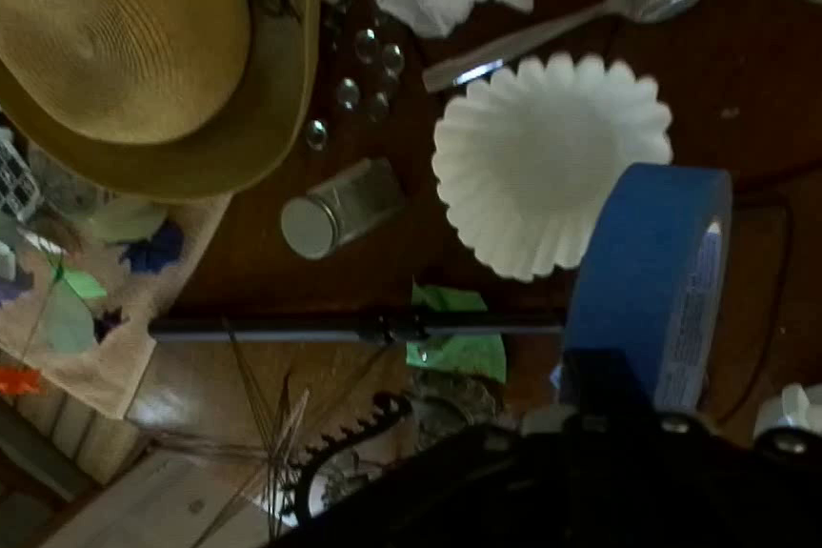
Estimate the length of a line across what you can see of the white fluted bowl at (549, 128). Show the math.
True size ≈ 15.9 cm
Opposite edges: (462, 241), (621, 62)
Size in pixels = sqrt((621 - 462)^2 + (241 - 62)^2) = 239 px
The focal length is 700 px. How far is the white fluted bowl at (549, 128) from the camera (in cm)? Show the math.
Distance = focal length * true size / size in pixels = 700 * 15.9 / 239 = 46.6 cm
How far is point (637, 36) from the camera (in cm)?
45.1
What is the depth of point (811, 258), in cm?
46.8
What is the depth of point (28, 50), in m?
0.479
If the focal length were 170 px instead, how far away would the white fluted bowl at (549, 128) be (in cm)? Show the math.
Distance = focal length * true size / size in pixels = 170 * 15.9 / 239 = 11.3 cm
